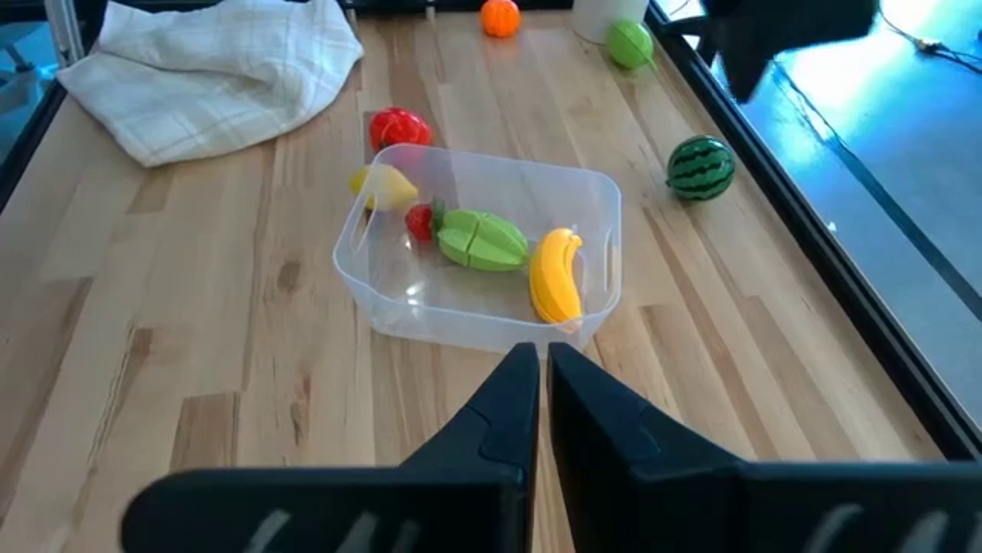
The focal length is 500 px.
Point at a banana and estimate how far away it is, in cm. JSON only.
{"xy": [550, 268], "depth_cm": 40.5}
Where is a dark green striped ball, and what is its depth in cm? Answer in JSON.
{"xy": [700, 162], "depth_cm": 47.8}
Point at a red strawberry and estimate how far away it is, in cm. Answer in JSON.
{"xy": [421, 214], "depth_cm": 45.0}
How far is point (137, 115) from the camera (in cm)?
48.3
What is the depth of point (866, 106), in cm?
261.6
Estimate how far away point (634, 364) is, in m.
0.398
